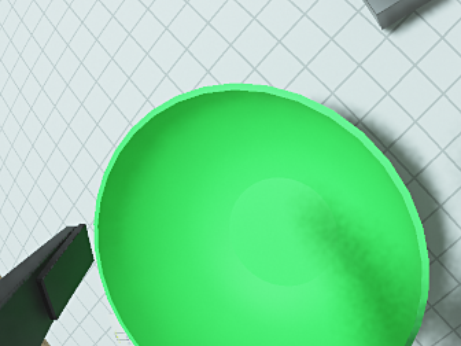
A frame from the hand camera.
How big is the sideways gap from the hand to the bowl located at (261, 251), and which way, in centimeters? left 1.1 cm
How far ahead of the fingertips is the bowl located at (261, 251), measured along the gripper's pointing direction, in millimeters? approximately 131 mm
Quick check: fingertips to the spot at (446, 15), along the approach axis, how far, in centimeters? approximately 13.4 cm
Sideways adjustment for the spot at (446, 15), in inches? right 3.7 in
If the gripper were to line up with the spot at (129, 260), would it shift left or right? left
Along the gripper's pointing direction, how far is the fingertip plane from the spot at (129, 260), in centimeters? approximately 10.7 cm
